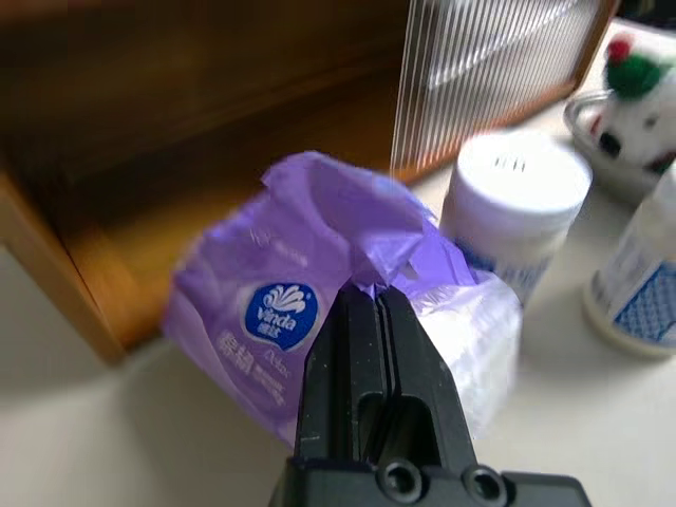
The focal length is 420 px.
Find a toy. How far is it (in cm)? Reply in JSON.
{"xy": [635, 127], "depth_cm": 27.9}
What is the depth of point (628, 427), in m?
0.20
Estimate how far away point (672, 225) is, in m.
0.19
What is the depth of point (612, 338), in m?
0.23
